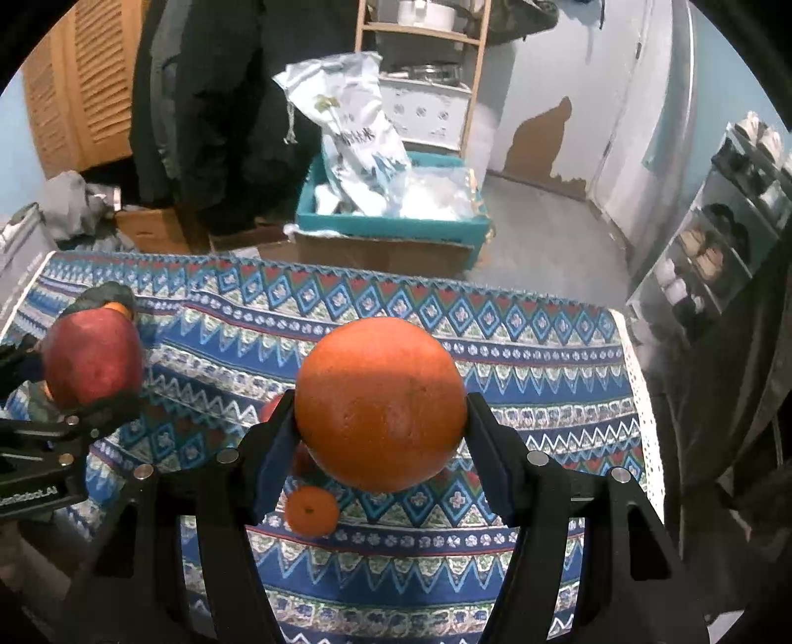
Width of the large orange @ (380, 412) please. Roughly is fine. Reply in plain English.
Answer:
I'd estimate 6 centimeters.
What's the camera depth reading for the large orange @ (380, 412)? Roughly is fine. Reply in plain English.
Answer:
About 9 centimeters.
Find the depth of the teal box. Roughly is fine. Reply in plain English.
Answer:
Roughly 52 centimeters from the viewpoint.
